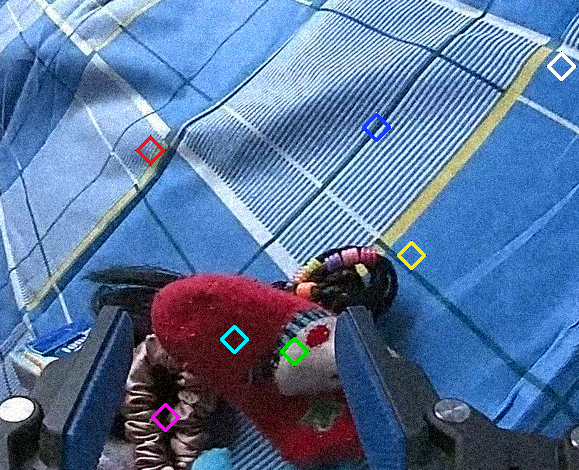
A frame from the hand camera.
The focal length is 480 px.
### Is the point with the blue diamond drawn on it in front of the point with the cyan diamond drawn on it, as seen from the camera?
no

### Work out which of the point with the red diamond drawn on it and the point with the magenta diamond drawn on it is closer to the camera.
The point with the magenta diamond drawn on it.

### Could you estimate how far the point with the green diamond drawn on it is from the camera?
Estimated at 156 millimeters.

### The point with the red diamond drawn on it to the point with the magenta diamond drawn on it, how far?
roughly 181 millimeters

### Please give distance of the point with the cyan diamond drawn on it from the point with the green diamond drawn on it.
20 millimeters

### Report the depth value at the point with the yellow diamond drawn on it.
Around 205 millimeters.

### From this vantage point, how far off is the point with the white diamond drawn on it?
It's about 198 millimeters away.

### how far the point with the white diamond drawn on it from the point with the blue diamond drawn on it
That's roughly 102 millimeters.

